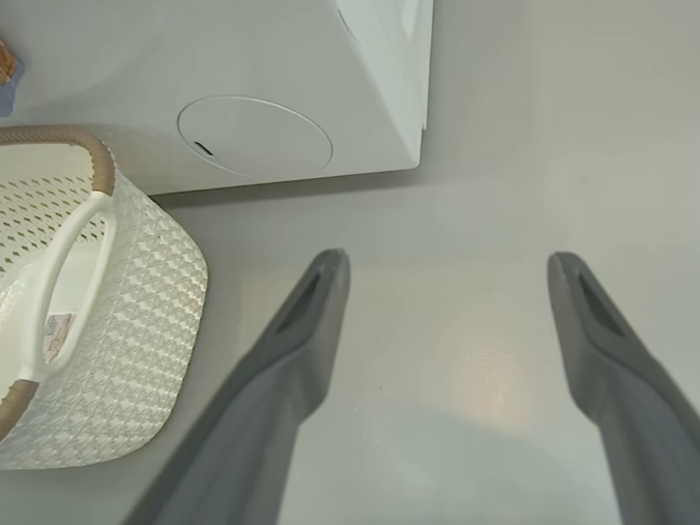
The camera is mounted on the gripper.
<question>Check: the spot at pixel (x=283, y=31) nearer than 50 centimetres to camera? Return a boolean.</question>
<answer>true</answer>
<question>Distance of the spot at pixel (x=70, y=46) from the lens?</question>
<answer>32.5 centimetres</answer>
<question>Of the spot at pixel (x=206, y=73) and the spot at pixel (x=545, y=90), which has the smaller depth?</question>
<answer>the spot at pixel (x=206, y=73)</answer>
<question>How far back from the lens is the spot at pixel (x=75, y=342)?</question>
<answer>31.7 centimetres</answer>
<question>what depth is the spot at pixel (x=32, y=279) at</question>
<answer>54.5 centimetres</answer>
